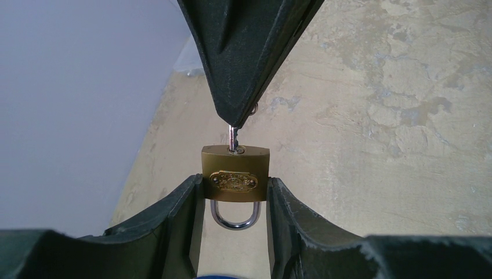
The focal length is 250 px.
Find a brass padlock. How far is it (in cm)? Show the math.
Position in the image: (234, 168)
Edge pixels: (202, 173), (267, 173)
Apparent span = 267 - 202 = 65 px
True span ~ 3.5 cm
Distance from the camera = focal length * true span / apparent span = 250 * 3.5 / 65 = 13.5 cm
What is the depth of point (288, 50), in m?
0.11
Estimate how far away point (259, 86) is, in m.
0.11
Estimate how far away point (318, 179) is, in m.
0.32
